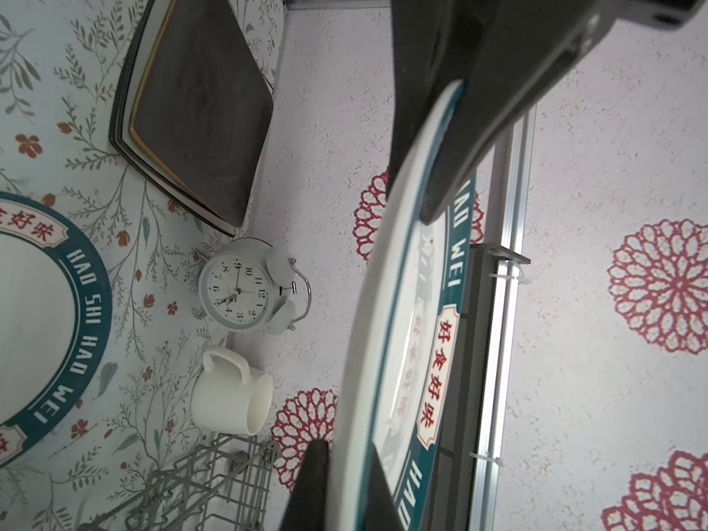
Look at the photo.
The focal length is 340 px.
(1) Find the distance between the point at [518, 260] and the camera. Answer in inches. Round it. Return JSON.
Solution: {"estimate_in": 19}
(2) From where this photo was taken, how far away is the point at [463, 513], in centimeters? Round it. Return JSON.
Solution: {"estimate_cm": 46}
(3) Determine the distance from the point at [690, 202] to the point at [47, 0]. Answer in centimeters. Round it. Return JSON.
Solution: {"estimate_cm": 74}
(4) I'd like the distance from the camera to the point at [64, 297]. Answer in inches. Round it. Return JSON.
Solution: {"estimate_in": 11}
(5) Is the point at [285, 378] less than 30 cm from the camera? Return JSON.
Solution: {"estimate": false}
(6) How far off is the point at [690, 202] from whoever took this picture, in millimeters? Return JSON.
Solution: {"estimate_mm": 488}
